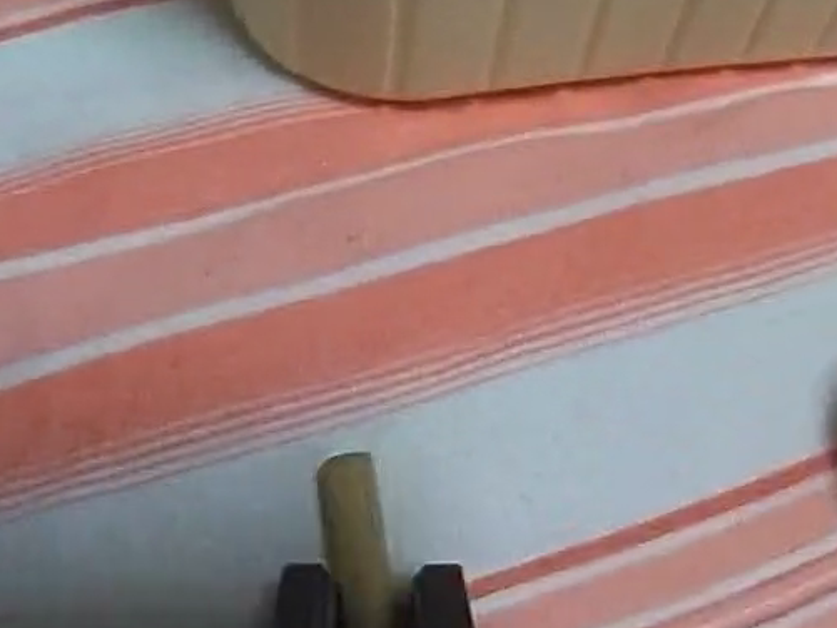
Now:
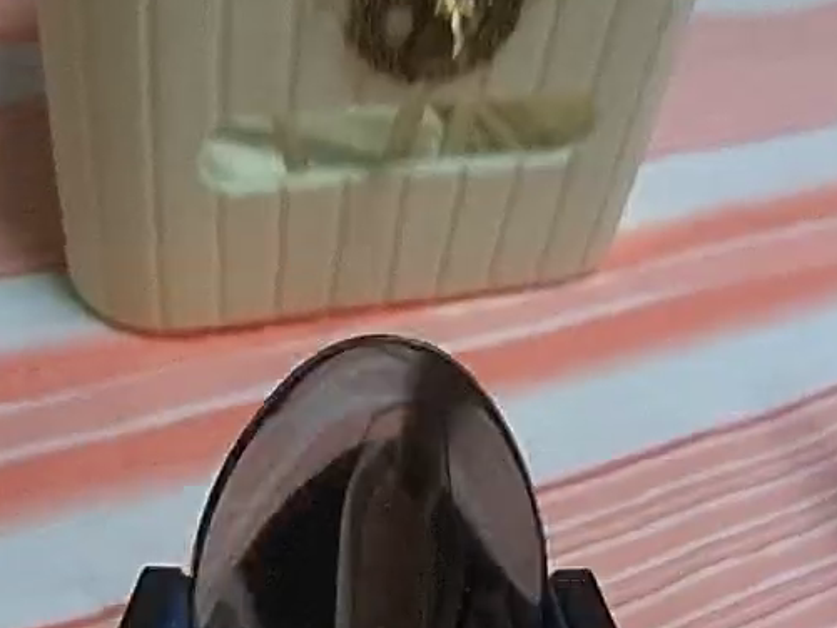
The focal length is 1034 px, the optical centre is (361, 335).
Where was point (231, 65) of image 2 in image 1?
out of view
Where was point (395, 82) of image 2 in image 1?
out of view
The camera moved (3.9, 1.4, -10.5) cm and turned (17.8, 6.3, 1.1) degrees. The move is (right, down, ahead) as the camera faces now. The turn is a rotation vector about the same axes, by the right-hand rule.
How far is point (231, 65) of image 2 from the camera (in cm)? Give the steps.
Same point in image 1: out of view, so can't triangulate
Estimated depth ≈ 21.0 cm
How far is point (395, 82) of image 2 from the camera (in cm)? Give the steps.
Same point in image 1: out of view, so can't triangulate
Estimated depth ≈ 22.3 cm
